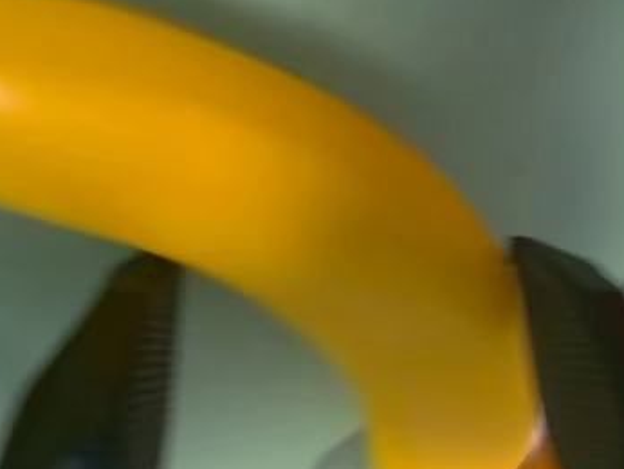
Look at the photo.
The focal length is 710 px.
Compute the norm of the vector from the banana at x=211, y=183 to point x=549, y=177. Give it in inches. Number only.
3.2
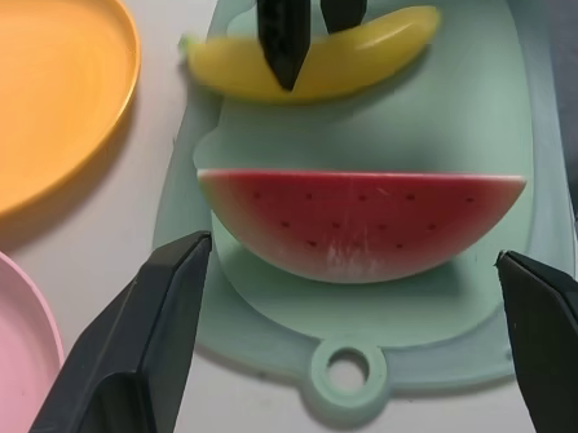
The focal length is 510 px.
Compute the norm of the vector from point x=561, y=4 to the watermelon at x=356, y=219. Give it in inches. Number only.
60.6
